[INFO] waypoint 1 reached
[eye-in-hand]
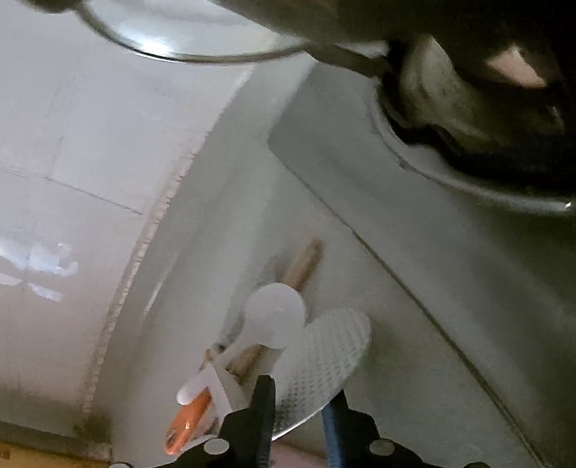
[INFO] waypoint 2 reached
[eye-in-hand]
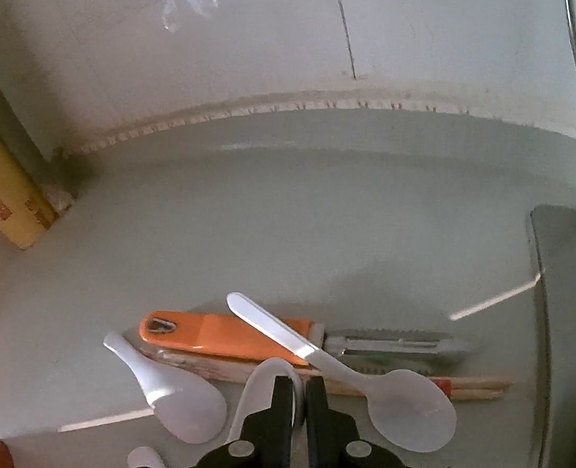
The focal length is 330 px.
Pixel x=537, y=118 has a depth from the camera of 19 cm.
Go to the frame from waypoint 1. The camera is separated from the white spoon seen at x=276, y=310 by 17 cm.
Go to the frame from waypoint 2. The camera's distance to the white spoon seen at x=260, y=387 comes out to 13 cm.
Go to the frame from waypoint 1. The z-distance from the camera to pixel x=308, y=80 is 27 cm.
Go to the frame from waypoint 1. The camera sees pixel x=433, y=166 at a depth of 12 cm.
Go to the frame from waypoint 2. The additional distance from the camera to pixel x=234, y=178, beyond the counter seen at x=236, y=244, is 7 cm.
